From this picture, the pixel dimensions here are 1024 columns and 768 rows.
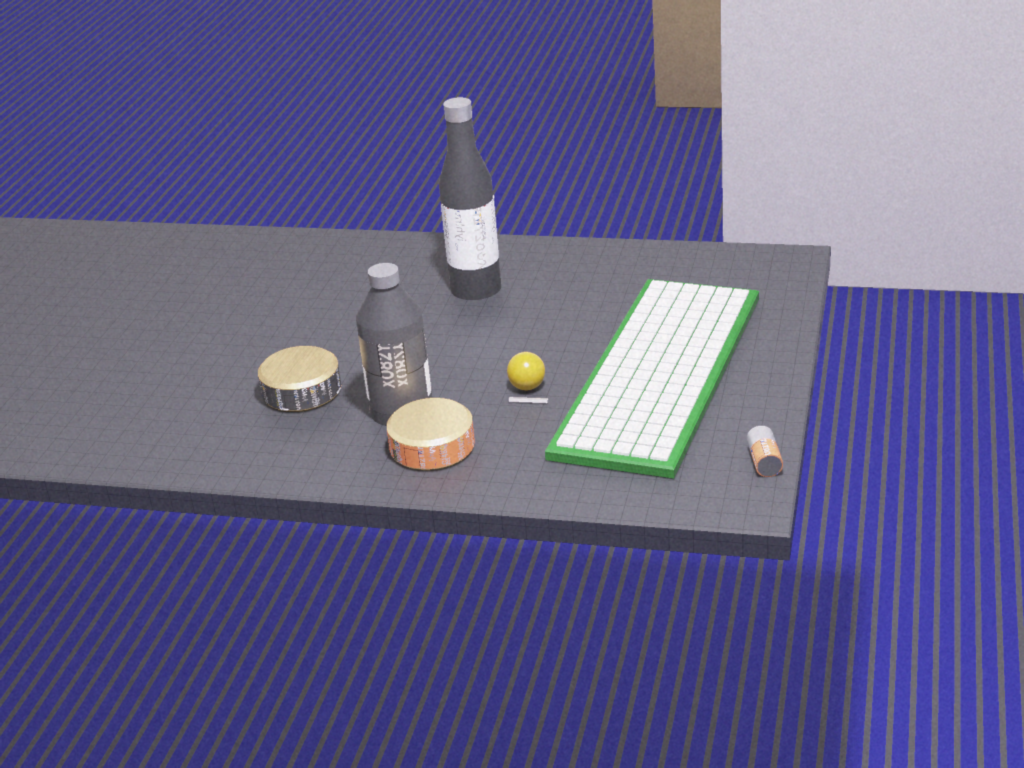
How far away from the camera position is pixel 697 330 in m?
1.75

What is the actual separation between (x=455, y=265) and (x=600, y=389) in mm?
291

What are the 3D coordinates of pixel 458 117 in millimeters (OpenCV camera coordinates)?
(-58, -291, 1783)

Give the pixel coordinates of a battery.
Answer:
(764, 451)

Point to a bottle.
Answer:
[391,345]

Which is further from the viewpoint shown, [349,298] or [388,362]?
[349,298]

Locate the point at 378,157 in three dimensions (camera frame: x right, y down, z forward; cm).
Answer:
(-37.5, -63.7, 458.7)

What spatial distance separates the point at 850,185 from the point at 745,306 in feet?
6.28

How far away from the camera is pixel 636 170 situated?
172.43 inches

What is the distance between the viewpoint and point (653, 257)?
6.369 ft

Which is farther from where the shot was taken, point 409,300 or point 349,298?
point 349,298

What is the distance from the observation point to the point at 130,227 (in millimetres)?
2125

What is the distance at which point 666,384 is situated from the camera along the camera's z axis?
5.488ft

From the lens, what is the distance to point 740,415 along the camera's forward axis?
1639 mm

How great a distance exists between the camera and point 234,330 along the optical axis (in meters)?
1.87

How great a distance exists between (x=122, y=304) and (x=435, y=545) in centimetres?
120.9

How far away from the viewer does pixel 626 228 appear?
4.09m

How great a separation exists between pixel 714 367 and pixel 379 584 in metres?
1.39

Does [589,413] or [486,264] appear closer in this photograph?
[589,413]
